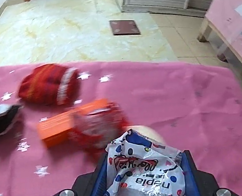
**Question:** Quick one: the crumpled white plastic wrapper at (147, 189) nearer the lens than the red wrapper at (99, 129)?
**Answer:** Yes

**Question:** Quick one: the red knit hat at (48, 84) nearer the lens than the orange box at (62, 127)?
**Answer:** No

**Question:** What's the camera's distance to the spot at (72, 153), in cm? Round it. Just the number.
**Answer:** 21

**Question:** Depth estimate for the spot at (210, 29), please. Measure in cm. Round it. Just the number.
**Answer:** 157

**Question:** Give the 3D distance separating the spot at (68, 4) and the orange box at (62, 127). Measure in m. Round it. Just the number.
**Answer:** 2.22

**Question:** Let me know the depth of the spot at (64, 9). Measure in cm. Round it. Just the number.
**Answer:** 197

